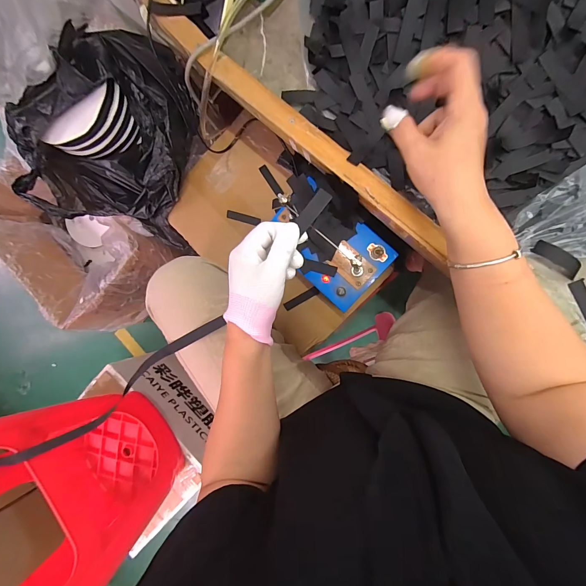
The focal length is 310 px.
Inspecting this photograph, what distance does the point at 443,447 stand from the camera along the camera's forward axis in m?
0.236

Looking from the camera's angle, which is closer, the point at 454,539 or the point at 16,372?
the point at 454,539

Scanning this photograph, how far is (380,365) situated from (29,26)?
680mm

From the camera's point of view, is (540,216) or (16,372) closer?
(540,216)

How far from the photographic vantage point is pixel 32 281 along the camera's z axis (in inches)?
34.99

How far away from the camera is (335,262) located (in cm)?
44.9

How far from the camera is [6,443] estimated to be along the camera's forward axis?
18.19 inches

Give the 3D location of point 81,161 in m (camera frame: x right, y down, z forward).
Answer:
(-0.419, -0.262, 0.621)

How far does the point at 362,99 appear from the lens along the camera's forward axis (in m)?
0.375

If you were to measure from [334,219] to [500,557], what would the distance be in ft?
1.246

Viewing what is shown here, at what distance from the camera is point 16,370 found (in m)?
1.265

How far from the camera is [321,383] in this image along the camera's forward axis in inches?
20.55

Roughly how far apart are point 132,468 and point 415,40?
1.060 meters

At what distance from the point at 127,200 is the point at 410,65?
59.2 centimetres

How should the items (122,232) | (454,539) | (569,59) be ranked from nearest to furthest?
1. (454,539)
2. (569,59)
3. (122,232)

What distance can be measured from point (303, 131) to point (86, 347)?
144.6 centimetres

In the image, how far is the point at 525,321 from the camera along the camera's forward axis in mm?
274

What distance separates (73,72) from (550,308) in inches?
30.32

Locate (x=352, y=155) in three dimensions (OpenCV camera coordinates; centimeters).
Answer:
(7.2, -16.5, 37.3)

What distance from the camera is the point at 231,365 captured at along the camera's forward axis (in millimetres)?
330

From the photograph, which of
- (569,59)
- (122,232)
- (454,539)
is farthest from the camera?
(122,232)

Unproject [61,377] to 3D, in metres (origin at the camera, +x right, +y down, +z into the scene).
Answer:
(-0.996, 0.365, 1.336)

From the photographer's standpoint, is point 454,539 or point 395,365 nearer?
point 454,539
